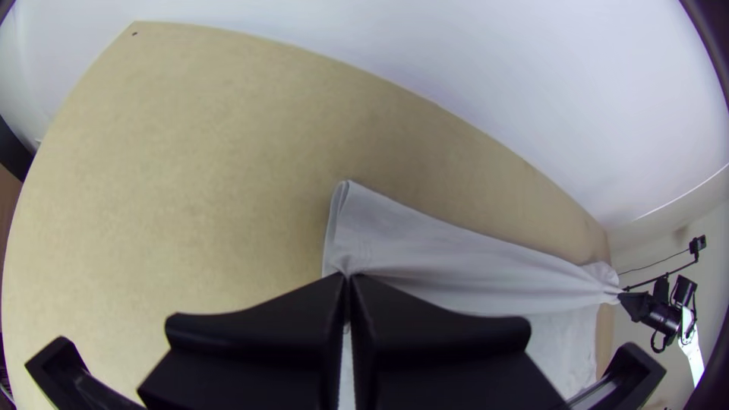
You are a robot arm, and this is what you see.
the surface at (322,301) vs the surface at (383,13) nearer camera	The surface at (322,301)
distance from camera to the surface at (388,46)	23.4 cm
depth reading for the surface at (440,55)	23.4 cm
the surface at (381,77) range from camera	26.3 cm
deeper object, the surface at (434,136) vs the surface at (372,193)	The surface at (434,136)
distance the surface at (322,301) to the surface at (434,136)	24.0 cm
